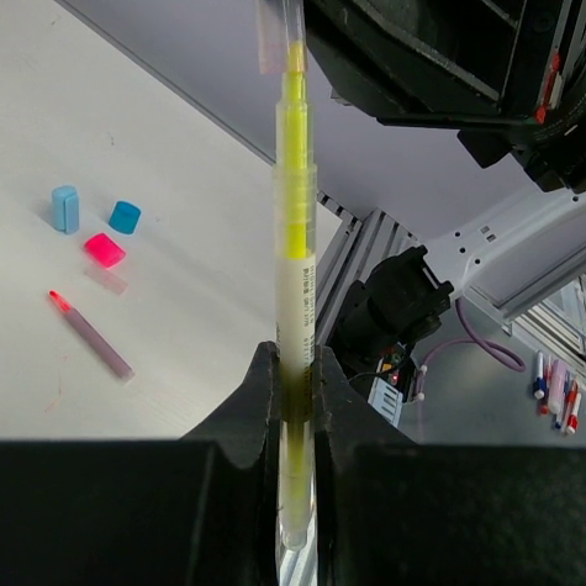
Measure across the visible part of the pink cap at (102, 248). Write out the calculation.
True size ≈ 3.4 cm
Edge pixels: (91, 237), (116, 261)
Size in pixels = sqrt((116 - 91)^2 + (261 - 237)^2) = 35 px
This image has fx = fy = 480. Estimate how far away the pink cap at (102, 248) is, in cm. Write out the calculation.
Distance = focal length * true size / size in pixels = 480 * 3.4 / 35 = 46.6 cm
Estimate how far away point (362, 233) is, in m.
0.78
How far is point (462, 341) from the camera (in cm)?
73.3
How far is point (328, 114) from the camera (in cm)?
76.2
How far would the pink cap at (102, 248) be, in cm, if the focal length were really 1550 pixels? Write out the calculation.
Distance = focal length * true size / size in pixels = 1550 * 3.4 / 35 = 150.6 cm
